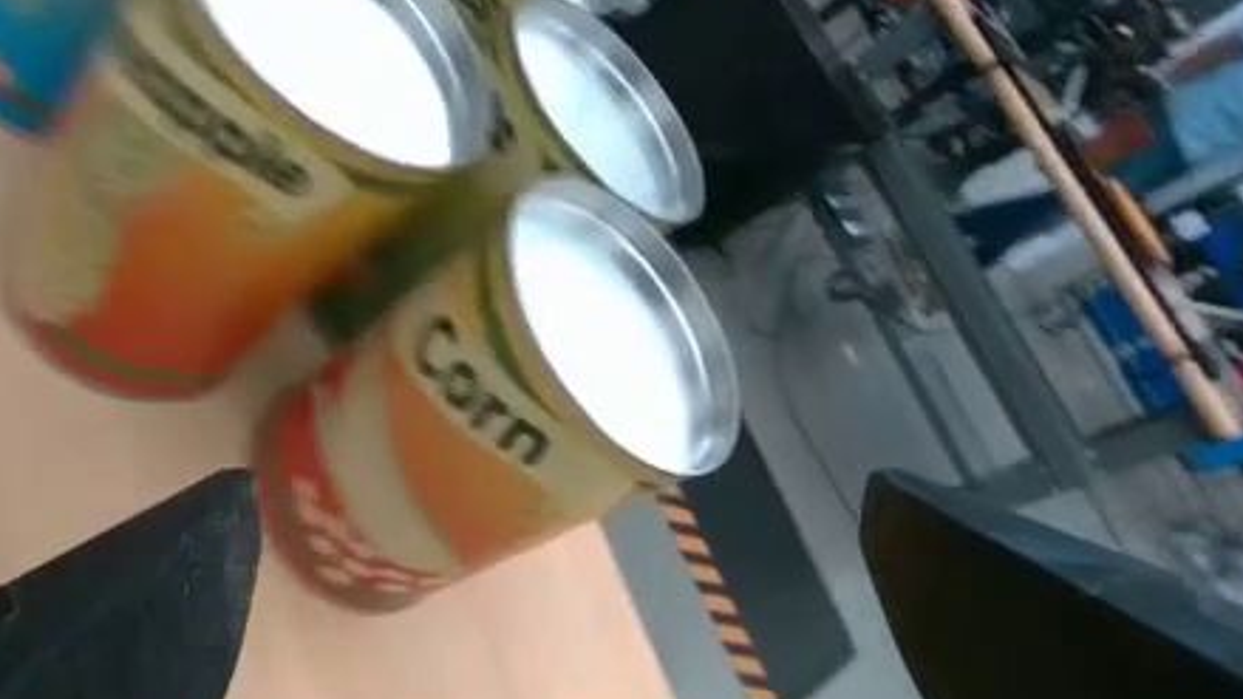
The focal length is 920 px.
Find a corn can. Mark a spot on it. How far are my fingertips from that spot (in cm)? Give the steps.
Where the fingertips would meet: at (580, 500), depth ≈ 10.9 cm
Corn can: at (536, 391), depth ≈ 17.0 cm
Forward = object depth − fingertip depth = 17.0 − 10.9 = 6.1 cm
Right of the fingertips ≈ -0.2 cm
Down from the fingertips ≈ -1.0 cm
Total distance = √(forward² + right² + down²) = √(6.1² + (-0.2)² + (-1.0)²) = 6.2 cm
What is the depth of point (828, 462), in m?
2.499
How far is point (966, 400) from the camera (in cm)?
267.8
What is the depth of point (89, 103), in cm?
17.4
